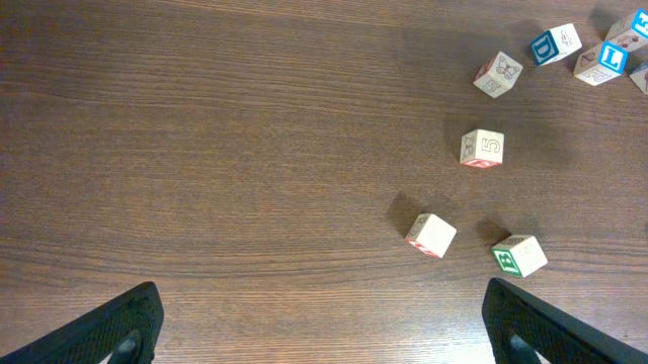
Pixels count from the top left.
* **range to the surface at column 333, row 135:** 34 centimetres.
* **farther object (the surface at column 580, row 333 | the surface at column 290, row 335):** The surface at column 290, row 335.
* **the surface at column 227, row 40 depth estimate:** 33 centimetres.
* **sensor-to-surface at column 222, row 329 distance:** 30 centimetres.
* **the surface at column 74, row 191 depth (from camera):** 30 centimetres.
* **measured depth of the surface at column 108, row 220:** 30 centimetres.
